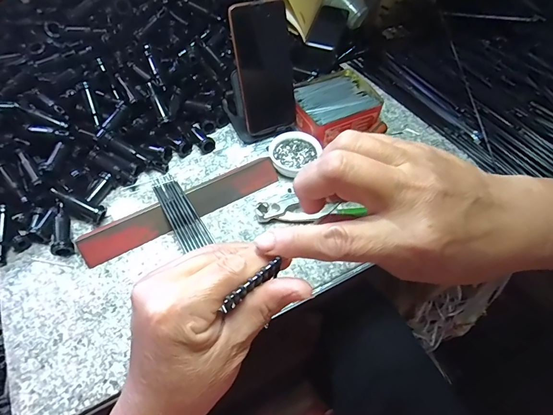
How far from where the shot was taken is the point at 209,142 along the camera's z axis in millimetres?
521

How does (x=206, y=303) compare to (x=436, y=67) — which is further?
(x=436, y=67)

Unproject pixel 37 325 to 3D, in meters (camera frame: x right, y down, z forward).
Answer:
(-0.257, 0.127, 0.382)

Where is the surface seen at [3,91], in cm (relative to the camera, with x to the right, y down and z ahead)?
(-37.0, -15.8, 48.1)

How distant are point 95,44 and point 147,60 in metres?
0.08

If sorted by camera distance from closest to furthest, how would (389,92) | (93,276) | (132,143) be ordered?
1. (93,276)
2. (132,143)
3. (389,92)

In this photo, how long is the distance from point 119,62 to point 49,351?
403mm

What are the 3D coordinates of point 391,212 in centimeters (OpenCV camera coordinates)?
(5.5, 0.2, 17.1)

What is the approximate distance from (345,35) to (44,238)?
1.992 ft

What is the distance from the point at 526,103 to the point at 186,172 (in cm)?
51.4

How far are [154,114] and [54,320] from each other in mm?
304

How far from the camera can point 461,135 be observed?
1.796ft

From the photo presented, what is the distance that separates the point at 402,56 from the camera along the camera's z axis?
25.11 inches

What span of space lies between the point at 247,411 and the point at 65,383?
73.5 cm

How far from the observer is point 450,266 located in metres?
0.17

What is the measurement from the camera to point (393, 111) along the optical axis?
602 millimetres

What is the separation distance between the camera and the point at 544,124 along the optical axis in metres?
0.51

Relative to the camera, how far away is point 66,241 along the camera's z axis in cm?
42.0

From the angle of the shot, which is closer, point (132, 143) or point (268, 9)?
point (268, 9)

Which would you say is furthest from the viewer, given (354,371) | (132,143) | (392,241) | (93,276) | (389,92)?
(389,92)

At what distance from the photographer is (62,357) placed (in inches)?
14.34

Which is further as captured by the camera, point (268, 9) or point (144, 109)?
point (144, 109)

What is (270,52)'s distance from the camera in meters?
0.50
